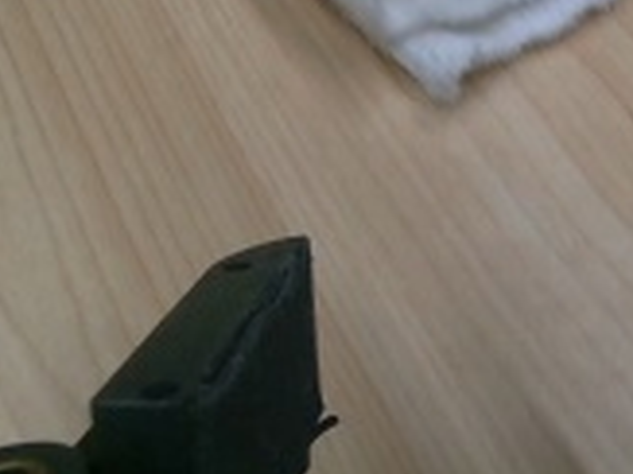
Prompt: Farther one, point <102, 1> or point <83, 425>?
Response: point <102, 1>

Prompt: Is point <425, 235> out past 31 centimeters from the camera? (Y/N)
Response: N

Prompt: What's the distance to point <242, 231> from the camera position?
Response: 14.7 centimeters

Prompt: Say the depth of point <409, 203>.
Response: 14.9 centimeters

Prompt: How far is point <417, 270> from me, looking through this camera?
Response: 14.4 centimeters

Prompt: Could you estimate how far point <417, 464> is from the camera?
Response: 13.1 centimeters

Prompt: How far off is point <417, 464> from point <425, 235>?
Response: 3.9 centimeters

